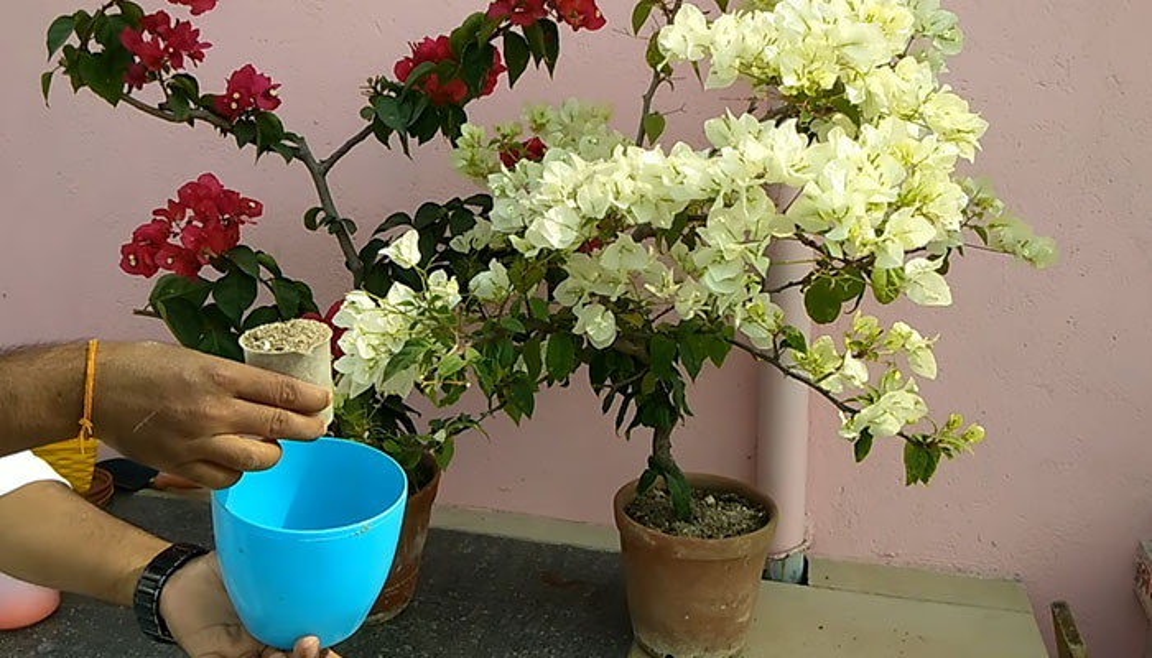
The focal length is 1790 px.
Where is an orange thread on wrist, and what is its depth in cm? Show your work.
Position in the image: (88, 400)
Opposite edges: (84, 453), (92, 339)
Size in the image = √((92 - 84)² + (453 - 339)²) = 114 px
True size ≈ 7.6 cm
Depth = focal length · true size / size in the image = 1790 · 7.6 / 114 = 119.3 cm
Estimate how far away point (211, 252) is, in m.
1.639
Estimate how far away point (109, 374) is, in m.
1.194
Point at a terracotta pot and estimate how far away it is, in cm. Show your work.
Position in the image: (407, 551)
Opposite edges: (385, 620), (435, 461)
Size in the image = √((435 - 385)² + (620 - 461)²) = 167 px
True size ≈ 16.1 cm
Depth = focal length · true size / size in the image = 1790 · 16.1 / 167 = 172.6 cm
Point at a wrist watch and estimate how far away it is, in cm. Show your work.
Position in the image: (157, 584)
Opposite edges: (144, 632), (176, 545)
Size in the image = √((176 - 144)² + (632 - 545)²) = 93 px
True size ≈ 7.3 cm
Depth = focal length · true size / size in the image = 1790 · 7.3 / 93 = 140.5 cm
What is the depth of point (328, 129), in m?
1.900
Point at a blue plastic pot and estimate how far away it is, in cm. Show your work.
Position in the image: (310, 540)
Opposite edges: (252, 635), (367, 446)
Size in the image = √((367 - 252)² + (635 - 446)²) = 221 px
True size ≈ 15.3 cm
Depth = focal length · true size / size in the image = 1790 · 15.3 / 221 = 123.9 cm
